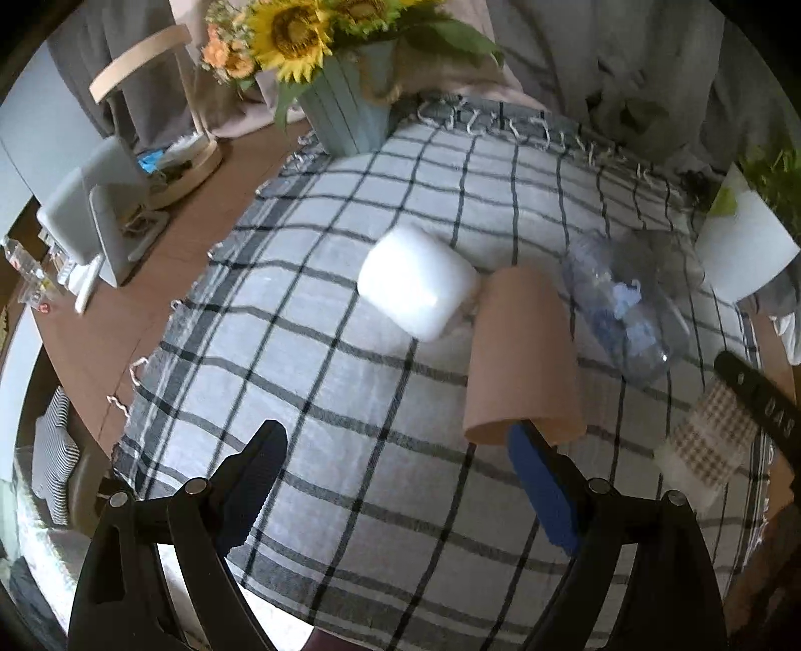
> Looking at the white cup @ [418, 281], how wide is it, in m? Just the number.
0.066
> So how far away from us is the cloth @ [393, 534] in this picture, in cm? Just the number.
17.2
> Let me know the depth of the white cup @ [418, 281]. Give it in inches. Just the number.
7.4
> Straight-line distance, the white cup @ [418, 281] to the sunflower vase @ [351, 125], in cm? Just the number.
27.3
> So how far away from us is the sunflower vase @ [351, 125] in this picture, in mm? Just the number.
315
